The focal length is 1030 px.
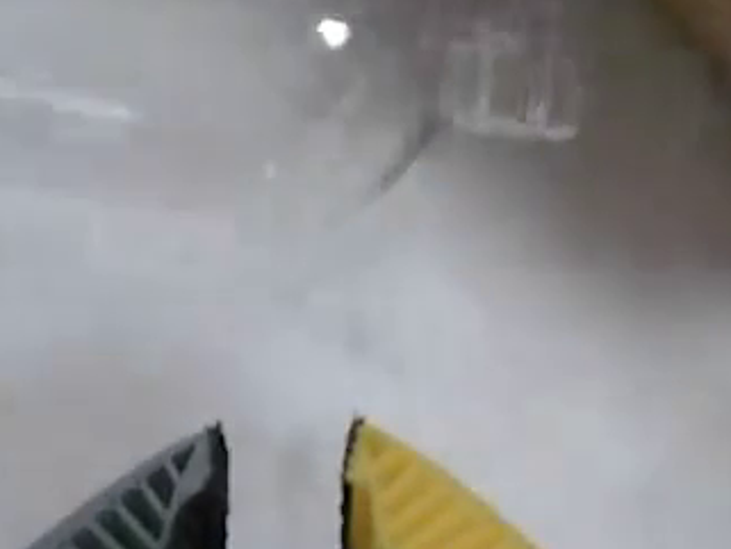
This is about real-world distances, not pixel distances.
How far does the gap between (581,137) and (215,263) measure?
2.21 inches

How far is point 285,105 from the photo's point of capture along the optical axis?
0.480ft

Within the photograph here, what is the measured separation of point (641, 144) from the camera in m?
0.148

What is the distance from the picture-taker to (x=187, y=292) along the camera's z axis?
15.4cm

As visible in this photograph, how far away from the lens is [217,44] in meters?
0.144

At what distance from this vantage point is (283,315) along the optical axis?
15.4cm

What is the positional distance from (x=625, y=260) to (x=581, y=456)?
0.101 feet

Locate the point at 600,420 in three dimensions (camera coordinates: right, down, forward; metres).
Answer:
(0.035, 0.022, 0.157)

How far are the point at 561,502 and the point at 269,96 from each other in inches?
3.00

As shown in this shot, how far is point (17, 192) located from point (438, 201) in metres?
0.062

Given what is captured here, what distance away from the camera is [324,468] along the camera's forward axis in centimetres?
16.1

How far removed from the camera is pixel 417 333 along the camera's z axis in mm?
154

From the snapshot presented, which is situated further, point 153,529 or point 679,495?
point 679,495

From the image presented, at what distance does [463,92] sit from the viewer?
0.481 ft

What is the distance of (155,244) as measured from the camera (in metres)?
0.153

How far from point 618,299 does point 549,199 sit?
0.018 m

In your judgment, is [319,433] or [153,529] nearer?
[153,529]

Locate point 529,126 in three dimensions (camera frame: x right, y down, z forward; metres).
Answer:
(0.023, -0.021, 0.148)

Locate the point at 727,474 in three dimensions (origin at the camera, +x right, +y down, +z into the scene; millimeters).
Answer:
(55, 30, 159)

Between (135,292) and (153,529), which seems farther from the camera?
(135,292)
